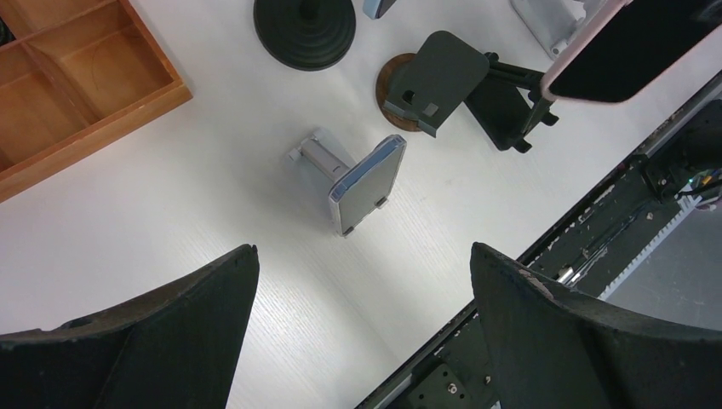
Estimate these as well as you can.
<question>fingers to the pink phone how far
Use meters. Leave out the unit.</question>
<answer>0.234</answer>
